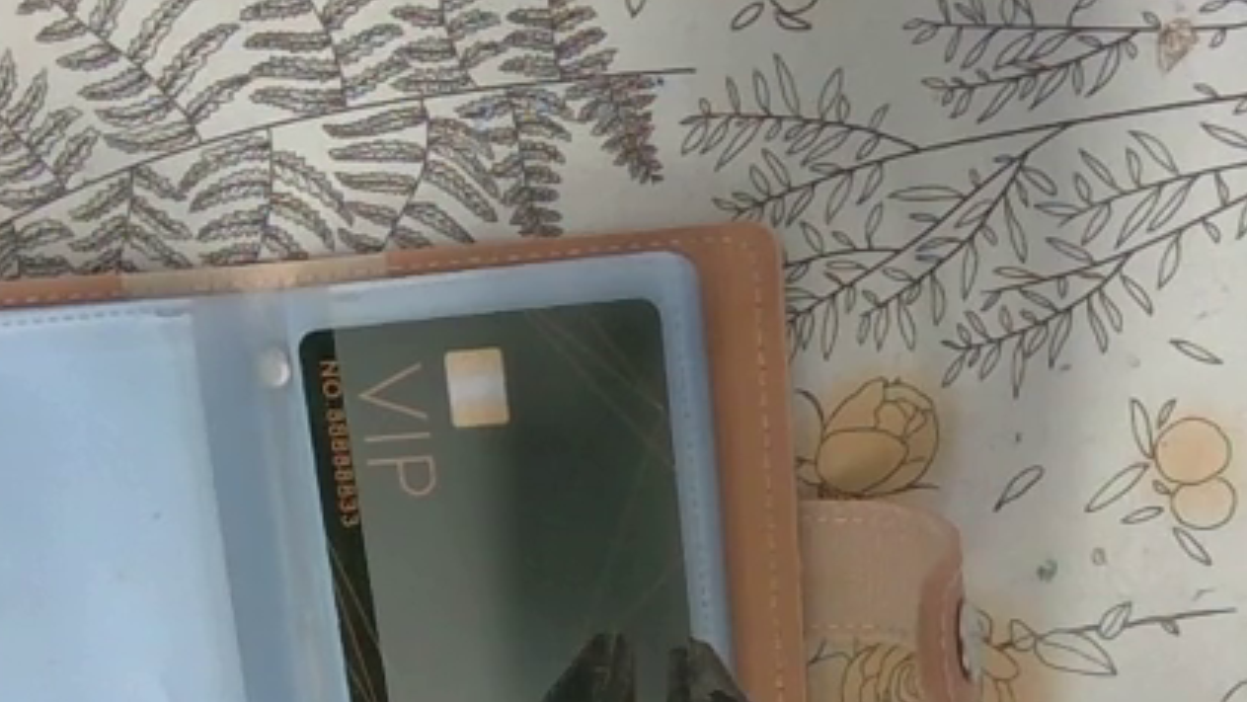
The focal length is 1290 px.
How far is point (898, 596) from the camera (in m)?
0.19
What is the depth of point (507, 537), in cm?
18.8
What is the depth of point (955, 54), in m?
0.18
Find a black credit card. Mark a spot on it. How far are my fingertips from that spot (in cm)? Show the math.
Where the fingertips would meet: pixel (648, 673), depth: about 14.9 cm
Black credit card: pixel (490, 413), depth: about 18.5 cm
Forward = object depth - fingertip depth = 18.5 - 14.9 = 3.6 cm
Right of the fingertips: about -2.3 cm
Down from the fingertips: about -3.3 cm
Straight-line distance = sqrt(forward^2 + right^2 + down^2) = sqrt(3.6^2 + (-2.3)^2 + (-3.3)^2) = 5.4 cm
